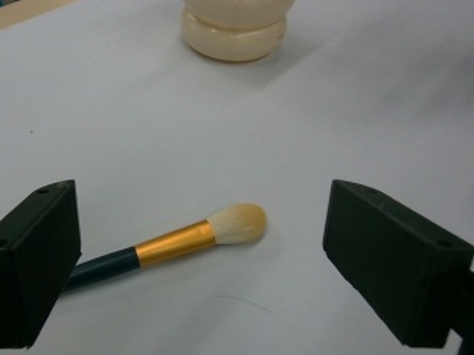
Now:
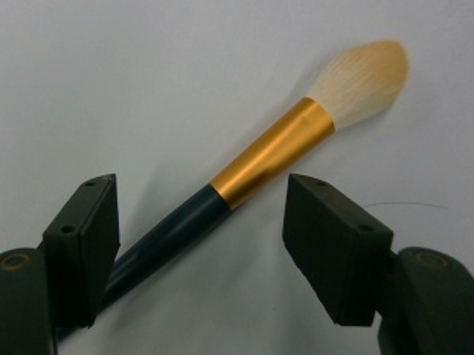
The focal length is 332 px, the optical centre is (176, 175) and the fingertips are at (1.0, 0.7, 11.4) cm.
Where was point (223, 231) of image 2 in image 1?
[131, 280]
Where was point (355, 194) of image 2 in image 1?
[221, 286]
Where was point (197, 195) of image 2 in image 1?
[122, 250]
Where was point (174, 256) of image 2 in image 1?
[89, 284]
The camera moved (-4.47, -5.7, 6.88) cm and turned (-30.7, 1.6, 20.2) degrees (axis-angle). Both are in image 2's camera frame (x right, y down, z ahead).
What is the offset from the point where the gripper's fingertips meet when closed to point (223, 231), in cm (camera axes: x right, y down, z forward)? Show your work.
Same point in image 1: (131, 280)
Lens distortion: small
Corrected for the turn = (131, 280) rotated by (30.7, -1.6, -20.2) degrees = (130, 112)
Parallax in y = 112 − 231 = -119 px
Pixels from centre = 112 − 175 = -63 px
Depth = (focal length × move down − pixels from centre × move ahead) ÷ parallax = (332 × (-5.7) − (-63) × 6.88) ÷ (-119) = (-1892.4 − (-433.44)) ÷ (-119) = -1458.96 ÷ (-119) = 12.3 cm
Right of the camera = (x − centre x) × depth ÷ focal length = (223 − 176) × 12.3 ÷ 332 = 1.7 cm
Down from the camera = (y − centre y) × depth ÷ focal length = (231 − 175) × 12.3 ÷ 332 = 2.1 cm
Offset = (right, down, depth) − fingertips = (1.7, 2.1, 12.3) − (1.0, 0.7, 11.4) = (0.7, 1.4, 0.9) cm
Between the fingers? maybe
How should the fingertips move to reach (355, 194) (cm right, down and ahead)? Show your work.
Same point in image 1: (221, 286)
Lens distortion: small
Corrected for the turn = (221, 286) rotated by (30.7, -1.6, -20.2) degrees = (214, 86)
Parallax in x = 214 − 355 = -141 px
Pixels from centre = 214 − 176 = 38 px
Depth = (focal length × move right − pixels from centre × move ahead) ÷ parallax = (332 × (-4.47) − 38 × 6.88) ÷ (-141) = (-1484.04 − 261.44) ÷ (-141) = -1745.48 ÷ (-141) = 12.4 cm
Right of the camera = (x − centre x) × depth ÷ focal length = (355 − 176) × 12.4 ÷ 332 = 6.7 cm
Down from the camera = (y − centre y) × depth ÷ focal length = (194 − 175) × 12.4 ÷ 332 = 0.7 cm
Offset = (right, down, depth) − fingertips = (6.7, 0.7, 12.4) − (1.0, 0.7, 11.4) = (5.7, 0.0, 1.0) cm
Between the fingers? no
